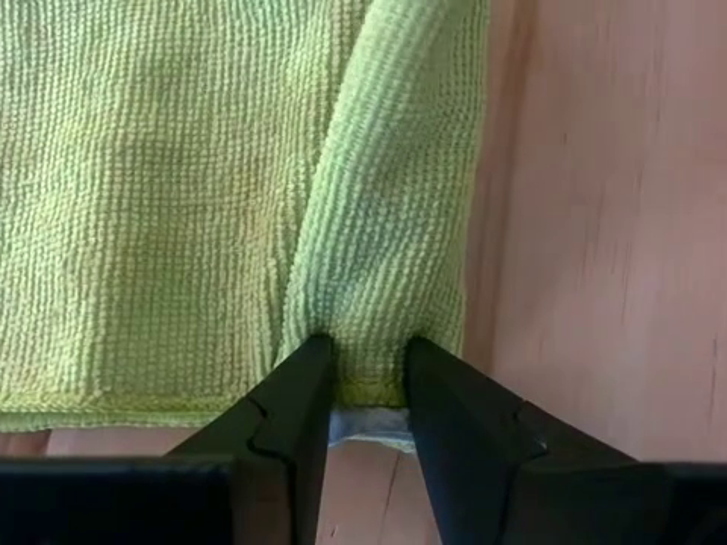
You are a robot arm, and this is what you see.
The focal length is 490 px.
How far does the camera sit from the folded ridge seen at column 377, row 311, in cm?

approx. 9.9 centimeters

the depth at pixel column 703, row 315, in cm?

approx. 10.6 centimeters

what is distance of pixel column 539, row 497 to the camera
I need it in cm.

approx. 5.4 centimeters

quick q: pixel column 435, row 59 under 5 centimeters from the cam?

no

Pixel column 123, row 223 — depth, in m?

approx. 0.102 meters

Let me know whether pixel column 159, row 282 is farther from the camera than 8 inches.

no

